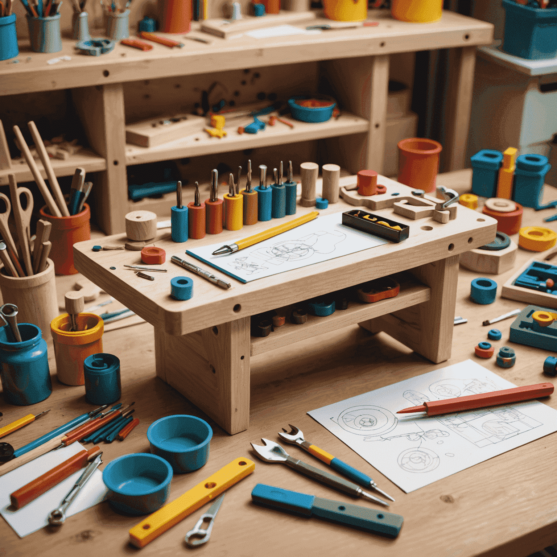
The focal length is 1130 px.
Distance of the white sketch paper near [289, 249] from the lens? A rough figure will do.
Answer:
around 133 cm
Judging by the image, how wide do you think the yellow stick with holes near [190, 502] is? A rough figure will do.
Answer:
around 2 cm
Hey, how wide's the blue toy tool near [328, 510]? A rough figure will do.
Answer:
around 2 cm
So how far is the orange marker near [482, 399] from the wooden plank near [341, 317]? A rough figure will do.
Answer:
around 19 cm
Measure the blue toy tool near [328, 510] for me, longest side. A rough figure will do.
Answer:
around 16 cm
